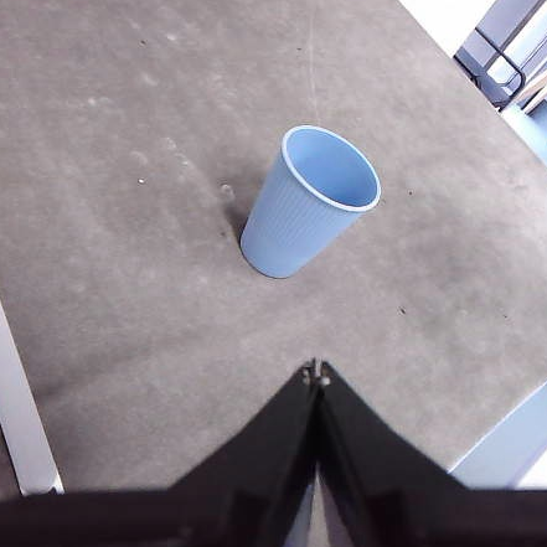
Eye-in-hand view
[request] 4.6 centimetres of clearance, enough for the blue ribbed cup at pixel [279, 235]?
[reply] No.
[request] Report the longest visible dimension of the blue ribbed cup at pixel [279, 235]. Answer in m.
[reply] I'd put the blue ribbed cup at pixel [279, 235] at 0.118 metres.
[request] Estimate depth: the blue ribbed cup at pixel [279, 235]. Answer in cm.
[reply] It's 41.9 centimetres away.
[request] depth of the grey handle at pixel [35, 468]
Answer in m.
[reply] 0.295 metres from the camera.
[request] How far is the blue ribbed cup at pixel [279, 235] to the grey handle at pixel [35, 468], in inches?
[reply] Somewhere around 8.5 inches.
